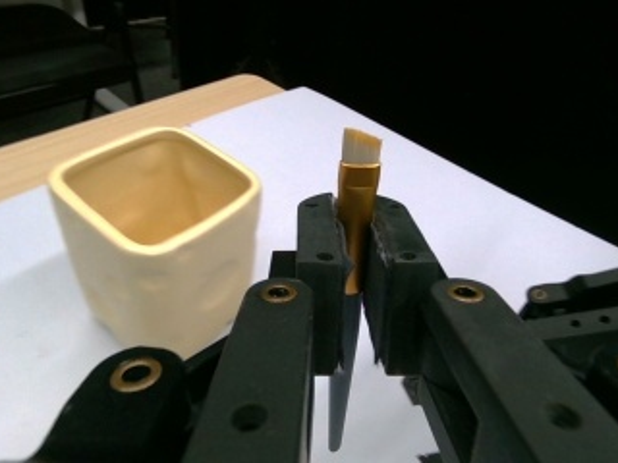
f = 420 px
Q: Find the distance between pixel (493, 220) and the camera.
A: 41.4 cm
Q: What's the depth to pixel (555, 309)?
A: 16.8 cm
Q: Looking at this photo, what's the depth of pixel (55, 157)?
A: 41.1 cm
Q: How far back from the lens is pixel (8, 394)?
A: 23.1 cm
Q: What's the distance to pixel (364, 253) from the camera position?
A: 10.3 cm
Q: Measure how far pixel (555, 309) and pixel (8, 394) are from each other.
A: 27.7 cm
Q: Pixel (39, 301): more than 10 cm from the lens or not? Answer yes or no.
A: yes
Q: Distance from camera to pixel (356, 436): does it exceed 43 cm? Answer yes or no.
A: no
